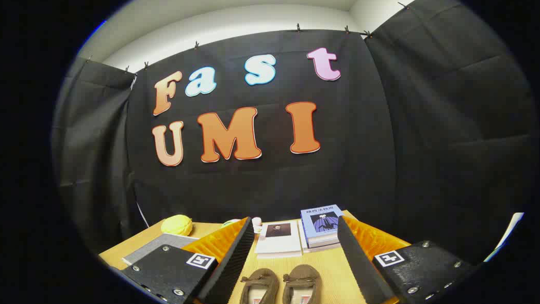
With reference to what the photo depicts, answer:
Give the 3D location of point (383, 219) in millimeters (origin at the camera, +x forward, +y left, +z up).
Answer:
(753, -645, -469)

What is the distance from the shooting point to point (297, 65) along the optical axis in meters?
0.878

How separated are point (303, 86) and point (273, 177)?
0.595m

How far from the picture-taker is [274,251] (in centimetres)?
47.3

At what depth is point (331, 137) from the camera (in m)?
0.858

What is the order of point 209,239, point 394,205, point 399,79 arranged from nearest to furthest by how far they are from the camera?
point 209,239
point 399,79
point 394,205

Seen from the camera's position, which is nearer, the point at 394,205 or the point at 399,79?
the point at 399,79

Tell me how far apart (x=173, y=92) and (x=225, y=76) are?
40.4 centimetres

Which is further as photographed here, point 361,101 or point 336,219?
point 361,101

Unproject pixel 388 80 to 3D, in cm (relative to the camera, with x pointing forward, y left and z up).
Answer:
(73.0, -67.6, 49.2)

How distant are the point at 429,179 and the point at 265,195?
86.7 cm

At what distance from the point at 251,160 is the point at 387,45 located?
1179mm

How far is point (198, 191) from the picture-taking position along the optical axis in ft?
3.036

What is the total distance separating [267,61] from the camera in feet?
2.943

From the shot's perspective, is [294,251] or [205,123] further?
[205,123]

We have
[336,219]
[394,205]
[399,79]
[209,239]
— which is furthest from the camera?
[394,205]

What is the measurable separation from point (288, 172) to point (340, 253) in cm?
53.9

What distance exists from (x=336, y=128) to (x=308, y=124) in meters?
0.155

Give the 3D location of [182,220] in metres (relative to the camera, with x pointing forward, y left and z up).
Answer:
(0.701, 0.449, -0.384)

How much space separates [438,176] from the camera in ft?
1.570

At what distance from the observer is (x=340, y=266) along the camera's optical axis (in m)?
0.356

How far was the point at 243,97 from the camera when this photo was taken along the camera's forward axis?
90.4 centimetres

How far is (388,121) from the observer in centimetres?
75.7
